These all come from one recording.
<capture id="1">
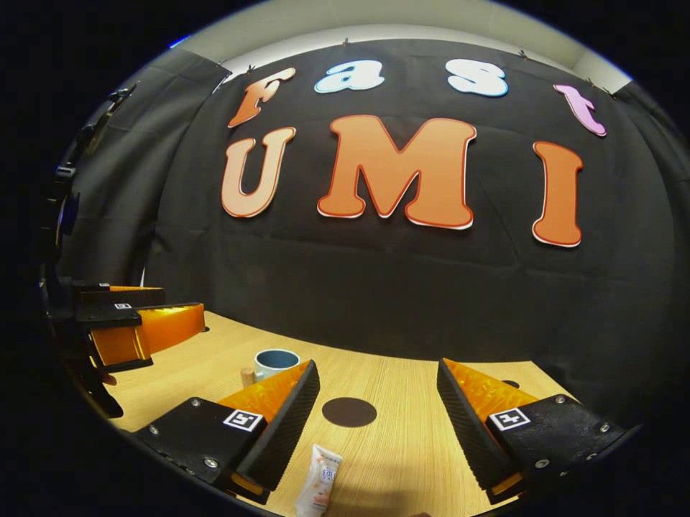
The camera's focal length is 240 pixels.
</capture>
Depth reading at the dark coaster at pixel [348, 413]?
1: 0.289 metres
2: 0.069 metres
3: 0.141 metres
1: 0.289 metres
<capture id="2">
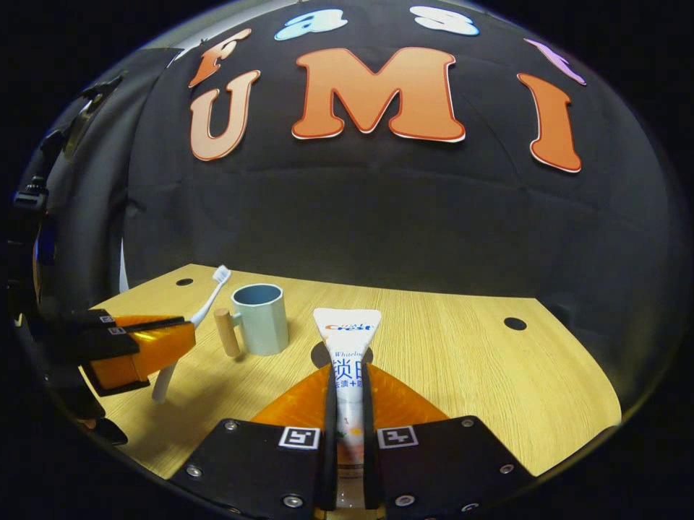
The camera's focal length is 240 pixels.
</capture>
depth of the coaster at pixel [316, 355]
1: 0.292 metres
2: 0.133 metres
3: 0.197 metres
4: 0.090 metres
1: 0.292 metres
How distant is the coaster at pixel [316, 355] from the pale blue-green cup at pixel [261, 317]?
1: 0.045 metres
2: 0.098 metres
2: 0.098 metres
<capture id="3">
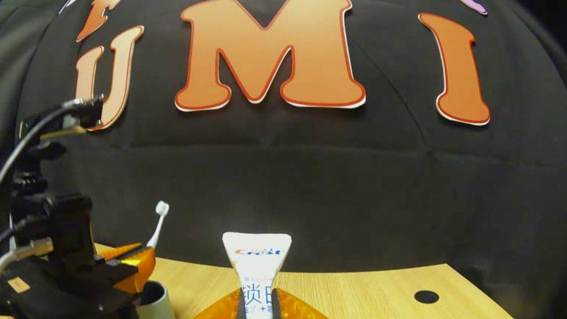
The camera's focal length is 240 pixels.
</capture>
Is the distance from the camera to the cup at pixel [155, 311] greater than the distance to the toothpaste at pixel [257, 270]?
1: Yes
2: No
1: Yes
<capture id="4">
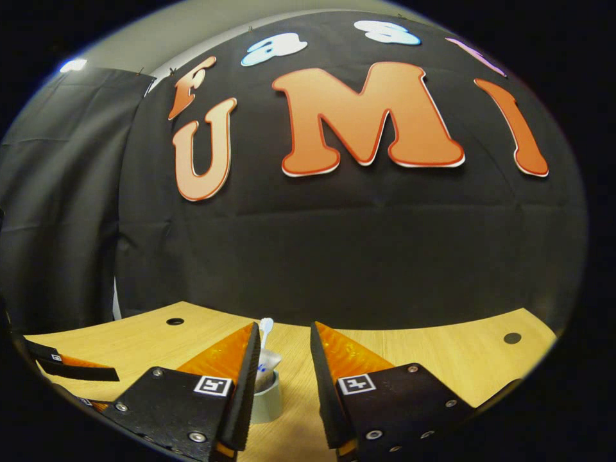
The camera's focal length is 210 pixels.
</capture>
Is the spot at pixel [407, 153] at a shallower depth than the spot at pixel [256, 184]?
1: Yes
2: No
1: Yes
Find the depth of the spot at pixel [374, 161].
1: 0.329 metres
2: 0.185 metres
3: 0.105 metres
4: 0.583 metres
1: 0.329 metres
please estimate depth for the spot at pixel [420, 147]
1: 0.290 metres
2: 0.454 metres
1: 0.290 metres
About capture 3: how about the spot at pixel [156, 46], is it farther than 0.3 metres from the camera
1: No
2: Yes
2: Yes
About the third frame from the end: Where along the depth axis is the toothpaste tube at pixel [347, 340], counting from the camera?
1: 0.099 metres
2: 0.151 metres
2: 0.151 metres
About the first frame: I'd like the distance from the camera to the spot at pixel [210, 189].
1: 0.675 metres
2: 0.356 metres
1: 0.675 metres
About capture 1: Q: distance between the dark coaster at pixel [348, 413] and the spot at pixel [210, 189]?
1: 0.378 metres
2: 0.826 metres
2: 0.826 metres
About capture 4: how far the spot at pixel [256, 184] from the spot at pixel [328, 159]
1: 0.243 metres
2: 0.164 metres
2: 0.164 metres
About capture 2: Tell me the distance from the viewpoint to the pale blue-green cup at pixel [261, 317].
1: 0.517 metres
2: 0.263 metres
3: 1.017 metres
2: 0.263 metres
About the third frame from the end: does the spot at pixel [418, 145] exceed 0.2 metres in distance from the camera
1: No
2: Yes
2: Yes
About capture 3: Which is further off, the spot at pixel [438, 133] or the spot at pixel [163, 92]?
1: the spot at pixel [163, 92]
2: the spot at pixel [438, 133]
1: the spot at pixel [163, 92]
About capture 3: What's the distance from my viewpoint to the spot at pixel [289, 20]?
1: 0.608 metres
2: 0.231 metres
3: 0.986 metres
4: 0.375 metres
4: 0.375 metres
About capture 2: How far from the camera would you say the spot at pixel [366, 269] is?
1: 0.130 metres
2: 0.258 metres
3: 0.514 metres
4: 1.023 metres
3: 0.514 metres
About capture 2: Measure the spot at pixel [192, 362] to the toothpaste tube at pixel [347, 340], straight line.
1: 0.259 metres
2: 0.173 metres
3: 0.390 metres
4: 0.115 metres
1: 0.259 metres
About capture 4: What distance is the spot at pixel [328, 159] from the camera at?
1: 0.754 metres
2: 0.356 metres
2: 0.356 metres
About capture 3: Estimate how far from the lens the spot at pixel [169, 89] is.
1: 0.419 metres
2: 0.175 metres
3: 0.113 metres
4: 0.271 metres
1: 0.419 metres
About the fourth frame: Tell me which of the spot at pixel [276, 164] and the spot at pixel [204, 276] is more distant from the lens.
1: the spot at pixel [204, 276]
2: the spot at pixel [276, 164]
1: the spot at pixel [204, 276]
